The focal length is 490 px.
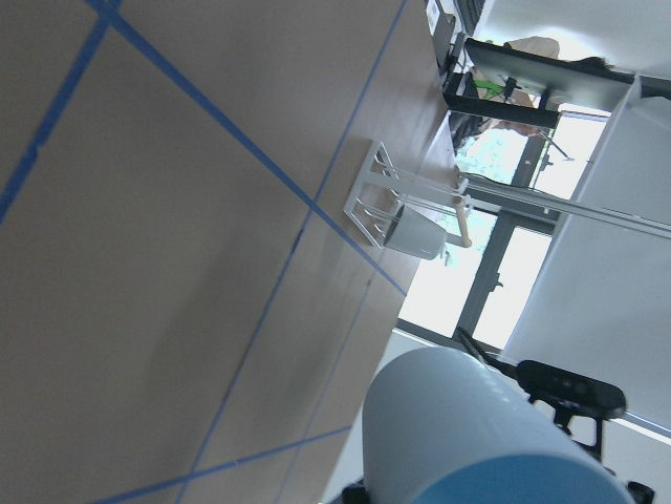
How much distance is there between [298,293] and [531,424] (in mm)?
599

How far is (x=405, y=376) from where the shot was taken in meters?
0.187

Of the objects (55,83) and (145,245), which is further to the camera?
(145,245)

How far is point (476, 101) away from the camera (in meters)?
1.215

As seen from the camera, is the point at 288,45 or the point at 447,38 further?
the point at 447,38

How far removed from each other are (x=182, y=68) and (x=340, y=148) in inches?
13.07

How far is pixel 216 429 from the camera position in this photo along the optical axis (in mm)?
650

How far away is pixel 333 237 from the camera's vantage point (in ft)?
2.590

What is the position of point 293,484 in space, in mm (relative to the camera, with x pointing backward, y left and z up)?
(-1019, 90, -480)

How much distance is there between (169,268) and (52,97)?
190mm

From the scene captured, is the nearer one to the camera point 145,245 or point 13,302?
point 13,302

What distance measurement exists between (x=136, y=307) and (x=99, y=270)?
2.49 inches

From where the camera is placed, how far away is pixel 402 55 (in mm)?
791

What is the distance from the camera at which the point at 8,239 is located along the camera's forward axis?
1.031 ft

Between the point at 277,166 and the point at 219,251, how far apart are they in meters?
0.124

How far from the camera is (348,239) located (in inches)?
33.48

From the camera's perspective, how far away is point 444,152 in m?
1.246

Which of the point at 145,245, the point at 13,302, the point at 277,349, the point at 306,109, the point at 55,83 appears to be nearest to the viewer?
the point at 55,83

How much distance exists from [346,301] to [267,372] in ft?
0.852

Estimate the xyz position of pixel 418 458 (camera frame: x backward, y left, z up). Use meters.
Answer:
(-0.143, -0.024, -0.060)

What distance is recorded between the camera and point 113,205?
0.380m

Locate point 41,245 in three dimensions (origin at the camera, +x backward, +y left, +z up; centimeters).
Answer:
(-33.6, 20.3, 0.7)

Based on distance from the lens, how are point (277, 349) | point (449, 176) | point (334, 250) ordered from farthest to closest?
point (449, 176), point (334, 250), point (277, 349)
